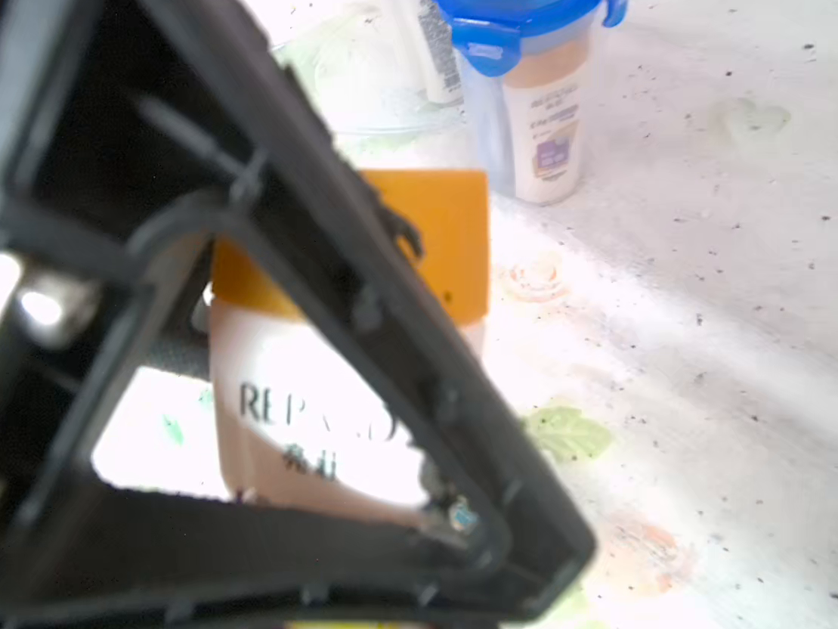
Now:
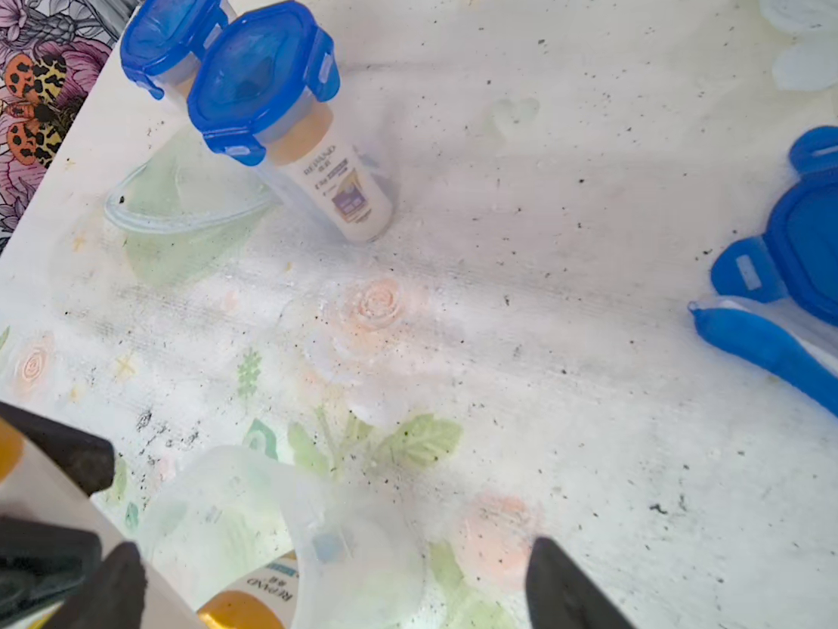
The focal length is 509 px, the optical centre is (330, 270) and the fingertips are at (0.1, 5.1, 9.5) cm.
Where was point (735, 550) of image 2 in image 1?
out of view
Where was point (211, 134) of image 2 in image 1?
[461, 22]
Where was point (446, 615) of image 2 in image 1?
[551, 620]
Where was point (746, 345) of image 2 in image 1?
out of view
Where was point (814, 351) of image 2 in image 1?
out of view
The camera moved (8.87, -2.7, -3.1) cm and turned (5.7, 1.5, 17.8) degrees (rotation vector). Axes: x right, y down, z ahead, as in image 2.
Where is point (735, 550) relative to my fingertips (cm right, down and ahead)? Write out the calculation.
Same point in image 1: out of view, so can't triangulate
Depth ~ 22.5 cm
Right of the camera ~ 18.0 cm
Down from the camera ~ 11.5 cm
From the fingertips = (right, down, depth) - fingertips = (18.0, 11.5, 22.5) - (0.1, 5.1, 9.5) = (17.9, 6.4, 13.0) cm
Between the fingers? no
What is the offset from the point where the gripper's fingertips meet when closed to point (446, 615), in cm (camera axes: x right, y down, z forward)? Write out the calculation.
Same point in image 1: (551, 620)
Lens distortion: small
With the camera's turn undone = (551, 620) rotated by (-5.7, -1.5, -17.8) degrees = (659, 603)
Shift in x = 659 - 446 = 213 px
Pixels from centre = 659 - 330 = 329 px
Depth = (focal length * move right - pixels from centre * move ahead) / shift = (509 * 8.87 - 329 * (-3.1)) / 213 = (4514.83 - (-1019.9)) / 213 = 5534.73 / 213 = 26.0 cm
Right of the camera ~ 5.9 cm
Down from the camera ~ 16.4 cm
From the fingertips = (right, down, depth) - fingertips = (5.9, 16.4, 26.0) - (0.1, 5.1, 9.5) = (5.8, 11.3, 16.5) cm
Between the fingers? no
